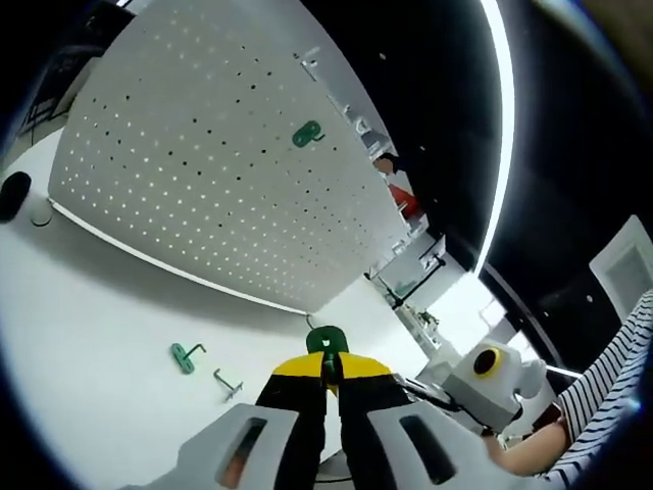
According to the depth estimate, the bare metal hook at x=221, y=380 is 241 millimeters from the camera.
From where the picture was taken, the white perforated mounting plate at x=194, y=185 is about 243 millimeters away.
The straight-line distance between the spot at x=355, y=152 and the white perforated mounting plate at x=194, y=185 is 251 millimeters.
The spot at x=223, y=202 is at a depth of 284 millimeters.
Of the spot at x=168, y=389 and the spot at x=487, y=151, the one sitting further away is the spot at x=487, y=151.
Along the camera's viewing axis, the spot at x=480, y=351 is 138 millimeters out.
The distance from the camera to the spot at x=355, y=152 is 326 millimeters.
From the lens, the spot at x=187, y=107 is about 171 millimeters away.
